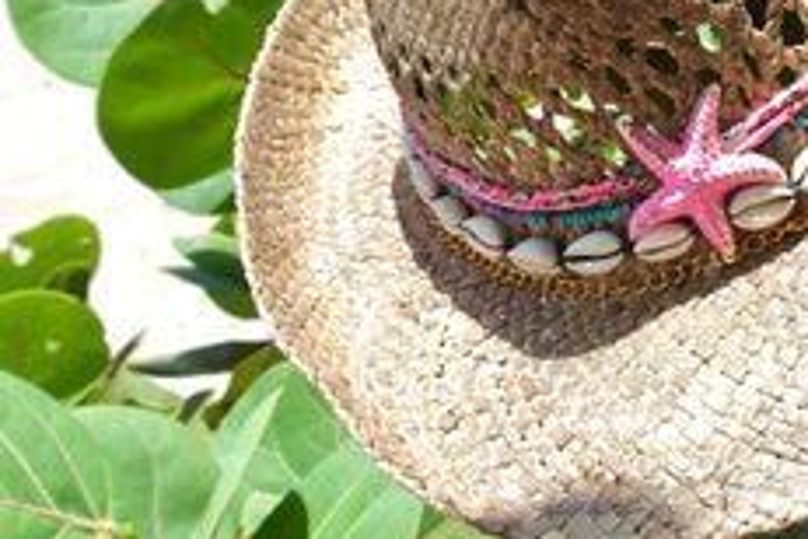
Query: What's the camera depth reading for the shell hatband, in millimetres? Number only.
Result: 728
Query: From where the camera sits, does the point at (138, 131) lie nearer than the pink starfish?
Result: nope
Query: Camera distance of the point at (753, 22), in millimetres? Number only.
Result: 737
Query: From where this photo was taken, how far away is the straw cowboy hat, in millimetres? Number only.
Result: 740
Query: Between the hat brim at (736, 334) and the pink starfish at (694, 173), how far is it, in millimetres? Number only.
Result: 58
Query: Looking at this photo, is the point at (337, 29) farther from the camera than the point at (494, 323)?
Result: yep
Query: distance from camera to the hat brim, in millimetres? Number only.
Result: 726
